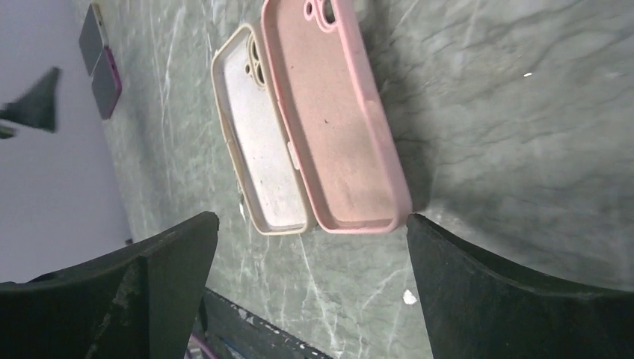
(1) Could you tell me how far to the left or right the beige case at [262, 143] is from the fingers?
Solution: 1.6 in left, more or less.
(2) Straight-line distance, gripper fingertips to the matte pink case at [336, 127]?
Solution: Around 2.7 in to the matte pink case at [336, 127].
(3) How far forward is the beige case at [262, 143], measured from the fingertips along where the gripper points?
Solution: About 3.9 in along the axis.
